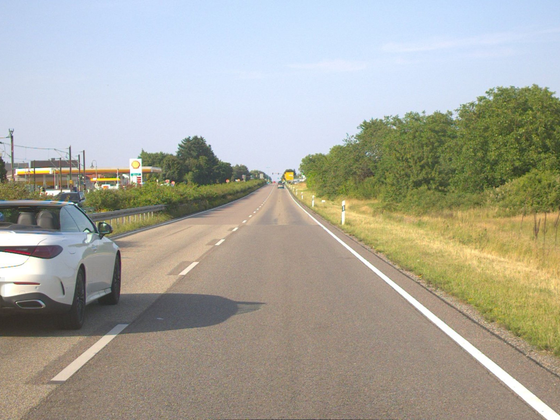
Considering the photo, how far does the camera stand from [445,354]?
436 inches

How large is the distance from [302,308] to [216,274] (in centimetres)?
593

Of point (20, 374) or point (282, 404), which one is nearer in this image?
point (282, 404)

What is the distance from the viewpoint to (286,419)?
7.89 metres

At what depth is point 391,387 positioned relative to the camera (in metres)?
9.29

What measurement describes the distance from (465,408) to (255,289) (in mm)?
9678

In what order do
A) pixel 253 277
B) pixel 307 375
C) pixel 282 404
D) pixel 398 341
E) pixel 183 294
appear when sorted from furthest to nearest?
pixel 253 277 > pixel 183 294 > pixel 398 341 > pixel 307 375 > pixel 282 404

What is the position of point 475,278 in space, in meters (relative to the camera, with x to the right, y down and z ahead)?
(3.40, 1.17, 20.79)

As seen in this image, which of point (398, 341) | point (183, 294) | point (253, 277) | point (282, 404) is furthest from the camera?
point (253, 277)

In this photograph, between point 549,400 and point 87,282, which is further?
point 87,282

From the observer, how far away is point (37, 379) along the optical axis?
9.50 metres

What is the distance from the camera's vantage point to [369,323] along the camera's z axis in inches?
535

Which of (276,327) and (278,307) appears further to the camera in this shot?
(278,307)

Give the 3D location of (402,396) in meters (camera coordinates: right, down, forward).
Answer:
(0.91, 1.38, 8.91)

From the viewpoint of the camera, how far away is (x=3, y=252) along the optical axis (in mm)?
10878

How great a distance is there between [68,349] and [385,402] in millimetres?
3858

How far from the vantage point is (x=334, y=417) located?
26.3ft

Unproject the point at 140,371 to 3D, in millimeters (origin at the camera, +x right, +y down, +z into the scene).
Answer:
(-1162, 1329, 9976)

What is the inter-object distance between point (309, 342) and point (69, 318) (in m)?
2.37

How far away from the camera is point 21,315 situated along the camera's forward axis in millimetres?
10850

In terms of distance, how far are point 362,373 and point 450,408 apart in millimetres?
1544

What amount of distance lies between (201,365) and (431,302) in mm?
6297

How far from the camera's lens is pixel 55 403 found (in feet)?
28.1
